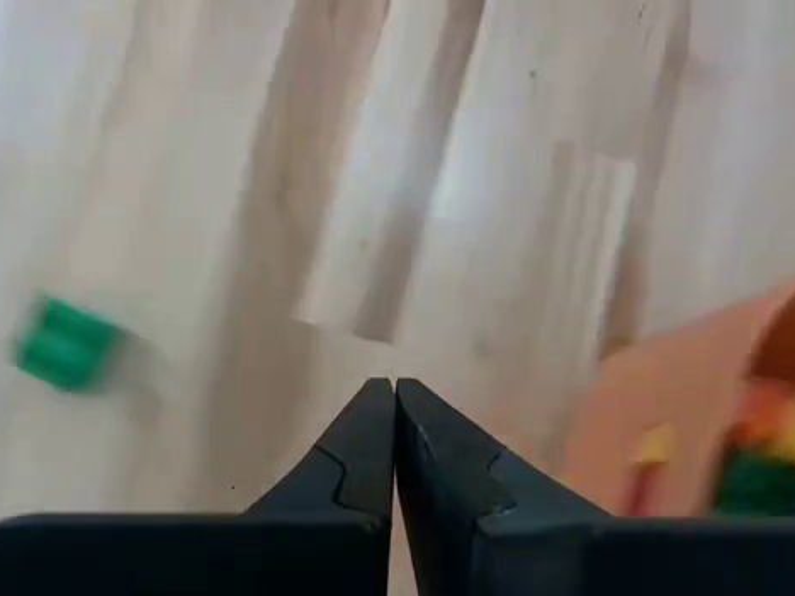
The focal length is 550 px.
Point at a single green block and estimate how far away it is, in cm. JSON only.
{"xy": [65, 342], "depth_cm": 22.3}
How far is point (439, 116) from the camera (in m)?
0.258
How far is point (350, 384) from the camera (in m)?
0.245
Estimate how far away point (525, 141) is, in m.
0.257
